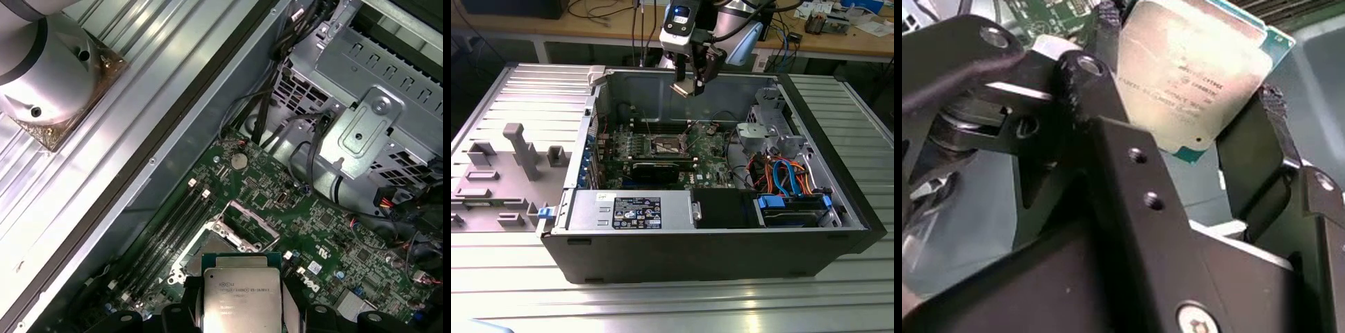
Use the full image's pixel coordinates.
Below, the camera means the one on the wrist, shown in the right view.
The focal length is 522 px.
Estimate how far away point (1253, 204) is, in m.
0.132
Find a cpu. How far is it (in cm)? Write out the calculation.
Position in the image: (1186, 70)
Opposite edges: (1123, 19), (1242, 104)
Span in the image = sqrt((1242 - 1123)^2 + (104 - 19)^2) = 146 px
Real span: about 4.3 cm
Distance = focal length * real span / span in the image = 522 * 4.3 / 146 = 15.4 cm
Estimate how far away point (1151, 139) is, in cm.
9.4
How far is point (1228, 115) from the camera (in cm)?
15.3
